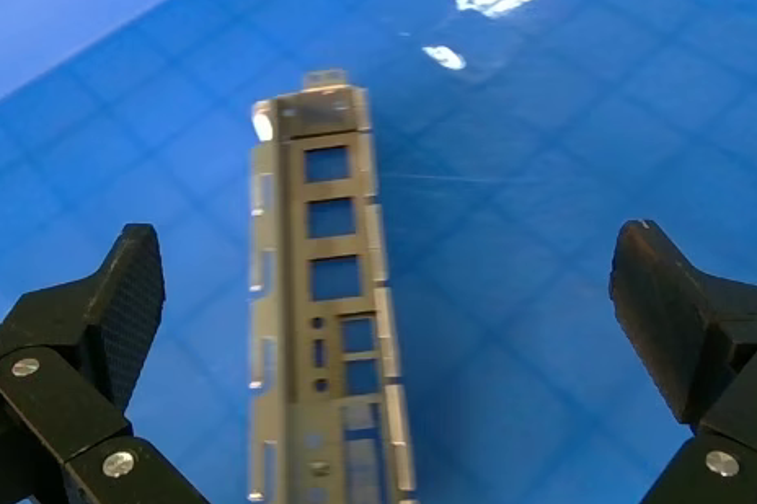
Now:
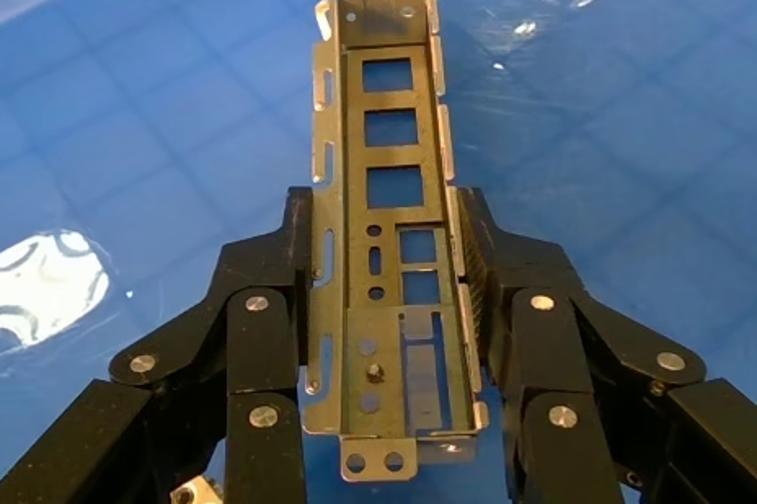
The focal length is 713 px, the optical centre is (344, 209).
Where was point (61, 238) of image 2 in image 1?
hidden
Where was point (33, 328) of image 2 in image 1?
out of view
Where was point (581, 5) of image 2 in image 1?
[487, 77]
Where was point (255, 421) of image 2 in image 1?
on the gripper
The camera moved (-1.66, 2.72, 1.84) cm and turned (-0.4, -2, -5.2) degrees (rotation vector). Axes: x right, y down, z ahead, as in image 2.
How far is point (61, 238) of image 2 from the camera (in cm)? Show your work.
Same point in image 1: hidden, so can't triangulate
Depth ≈ 22.6 cm
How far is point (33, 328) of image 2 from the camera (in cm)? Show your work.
Same point in image 1: out of view, so can't triangulate
Depth ≈ 20.8 cm
